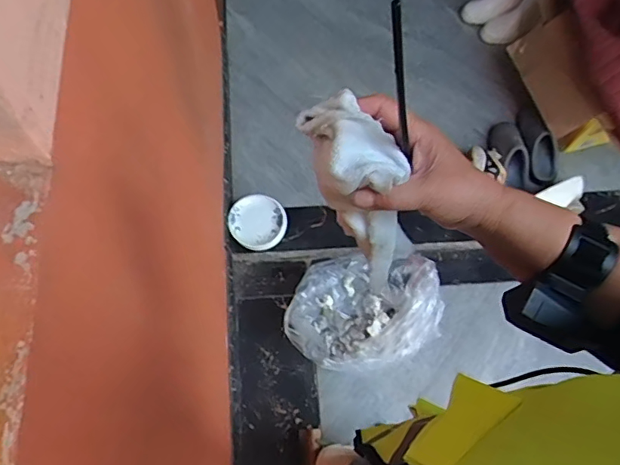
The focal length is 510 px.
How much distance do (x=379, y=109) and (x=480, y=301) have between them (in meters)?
1.26

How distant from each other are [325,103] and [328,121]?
21 mm

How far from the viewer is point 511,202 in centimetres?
37.3

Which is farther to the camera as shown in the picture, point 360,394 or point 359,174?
point 360,394

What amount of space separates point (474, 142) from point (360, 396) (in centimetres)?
92.4

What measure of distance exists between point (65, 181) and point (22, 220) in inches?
7.27

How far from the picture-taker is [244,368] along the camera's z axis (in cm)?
145.7

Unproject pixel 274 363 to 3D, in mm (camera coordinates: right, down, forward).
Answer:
(-101, 377, 1473)

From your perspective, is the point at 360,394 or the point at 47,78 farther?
the point at 360,394

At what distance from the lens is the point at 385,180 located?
33.9 centimetres

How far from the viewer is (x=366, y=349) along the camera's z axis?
1427 mm

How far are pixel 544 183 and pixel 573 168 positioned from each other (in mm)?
93

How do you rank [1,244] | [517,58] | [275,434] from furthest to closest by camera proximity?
1. [517,58]
2. [275,434]
3. [1,244]

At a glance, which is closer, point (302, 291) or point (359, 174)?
point (359, 174)

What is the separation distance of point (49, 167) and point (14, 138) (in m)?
0.03

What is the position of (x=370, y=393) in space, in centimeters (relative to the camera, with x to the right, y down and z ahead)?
(16.9, 44.8, 142.3)

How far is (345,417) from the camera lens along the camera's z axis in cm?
141.4

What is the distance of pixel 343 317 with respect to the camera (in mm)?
1467

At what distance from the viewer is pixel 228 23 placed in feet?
6.13

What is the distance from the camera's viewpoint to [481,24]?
68.65 inches

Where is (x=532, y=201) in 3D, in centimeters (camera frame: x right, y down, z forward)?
(16.6, -2.3, 38.2)

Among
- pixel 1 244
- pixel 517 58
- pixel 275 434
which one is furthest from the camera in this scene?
pixel 517 58

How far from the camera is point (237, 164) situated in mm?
1639
